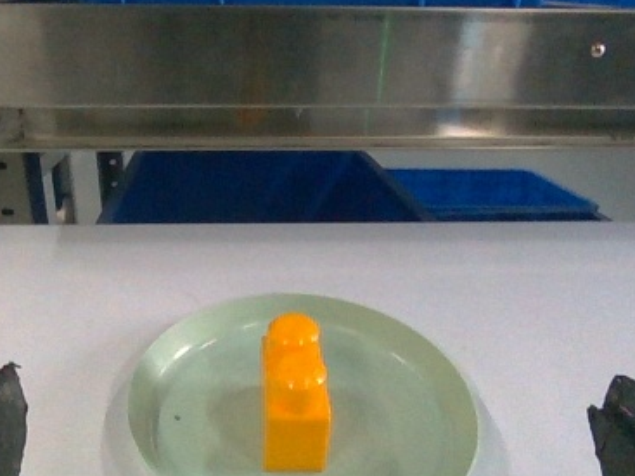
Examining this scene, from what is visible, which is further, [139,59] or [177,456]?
[139,59]

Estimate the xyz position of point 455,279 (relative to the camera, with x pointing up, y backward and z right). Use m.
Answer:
(-0.030, -0.520, 0.098)

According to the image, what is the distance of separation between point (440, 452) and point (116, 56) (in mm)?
319

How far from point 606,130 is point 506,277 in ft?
0.45

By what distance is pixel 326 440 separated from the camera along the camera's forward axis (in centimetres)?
33.0

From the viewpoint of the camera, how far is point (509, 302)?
500 mm

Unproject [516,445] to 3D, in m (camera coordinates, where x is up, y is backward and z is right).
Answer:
(-0.109, -0.374, 0.102)

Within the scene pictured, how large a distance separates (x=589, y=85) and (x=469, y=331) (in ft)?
0.66

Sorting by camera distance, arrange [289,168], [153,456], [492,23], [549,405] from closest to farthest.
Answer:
[153,456] → [549,405] → [492,23] → [289,168]

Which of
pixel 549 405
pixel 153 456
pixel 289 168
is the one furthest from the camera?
pixel 289 168

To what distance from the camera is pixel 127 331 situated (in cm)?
43.2

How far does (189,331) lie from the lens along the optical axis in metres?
0.41

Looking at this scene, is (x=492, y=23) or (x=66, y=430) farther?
(x=492, y=23)

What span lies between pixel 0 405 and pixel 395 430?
0.30 meters

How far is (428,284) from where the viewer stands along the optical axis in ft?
1.67

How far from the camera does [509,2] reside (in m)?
0.50

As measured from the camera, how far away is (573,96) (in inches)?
20.53

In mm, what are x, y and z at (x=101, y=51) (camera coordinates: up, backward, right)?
(125, -458, -145)

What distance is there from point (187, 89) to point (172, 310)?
152mm

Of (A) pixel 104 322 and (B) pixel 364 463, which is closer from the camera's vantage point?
(B) pixel 364 463

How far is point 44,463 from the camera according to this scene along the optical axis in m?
0.33

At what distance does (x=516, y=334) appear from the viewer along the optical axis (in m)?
0.47

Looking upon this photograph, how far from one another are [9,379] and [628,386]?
3.41 inches
